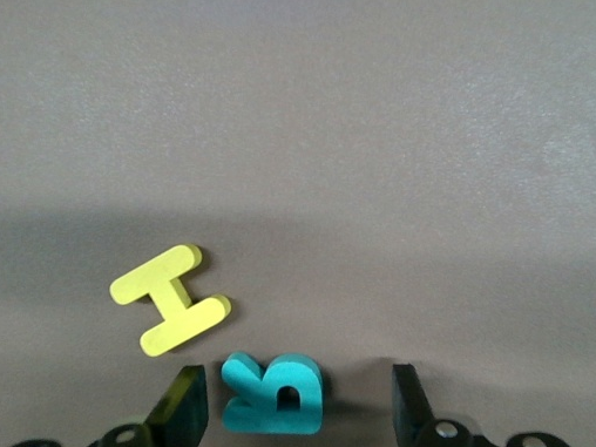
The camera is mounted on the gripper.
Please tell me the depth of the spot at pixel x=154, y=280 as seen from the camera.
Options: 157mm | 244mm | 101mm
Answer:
157mm
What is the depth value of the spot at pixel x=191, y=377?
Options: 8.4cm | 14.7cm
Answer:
14.7cm
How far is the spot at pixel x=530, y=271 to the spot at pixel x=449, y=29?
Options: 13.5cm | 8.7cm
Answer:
8.7cm
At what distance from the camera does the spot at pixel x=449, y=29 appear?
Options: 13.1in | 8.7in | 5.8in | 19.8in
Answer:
5.8in
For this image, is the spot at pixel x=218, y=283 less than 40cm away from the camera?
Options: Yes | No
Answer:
Yes
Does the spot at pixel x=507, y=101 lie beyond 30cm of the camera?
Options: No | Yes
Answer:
No
